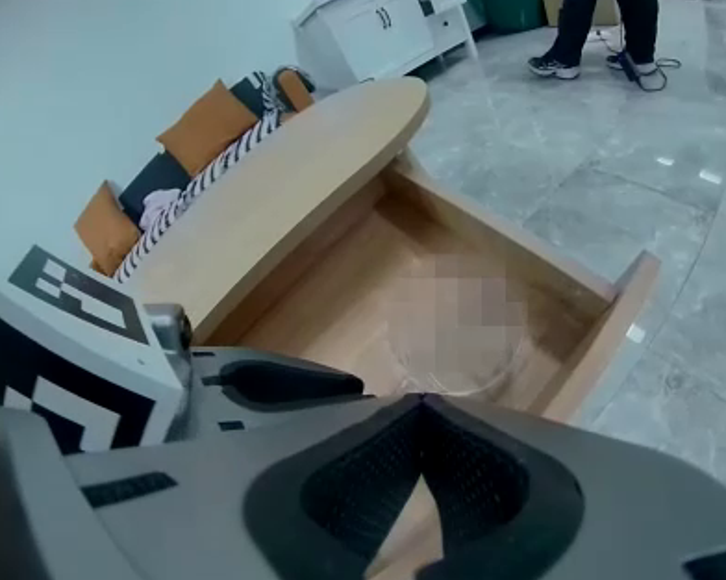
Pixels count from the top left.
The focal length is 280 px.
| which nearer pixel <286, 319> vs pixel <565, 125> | pixel <286, 319> |
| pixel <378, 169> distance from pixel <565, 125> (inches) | 37.6 |
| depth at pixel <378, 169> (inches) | 9.8 |
